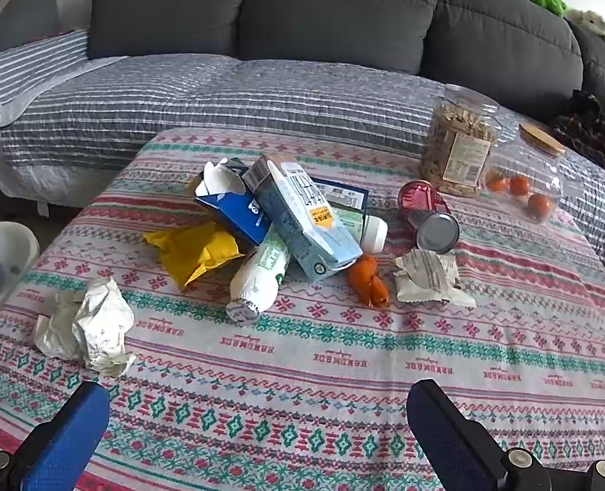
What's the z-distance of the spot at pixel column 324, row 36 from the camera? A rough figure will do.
It's about 92 cm away.
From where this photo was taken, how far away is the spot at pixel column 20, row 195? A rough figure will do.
Maybe 73 cm.
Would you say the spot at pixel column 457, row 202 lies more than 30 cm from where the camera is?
yes
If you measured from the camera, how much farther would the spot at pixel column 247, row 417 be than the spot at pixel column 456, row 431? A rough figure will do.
By about 13 cm.
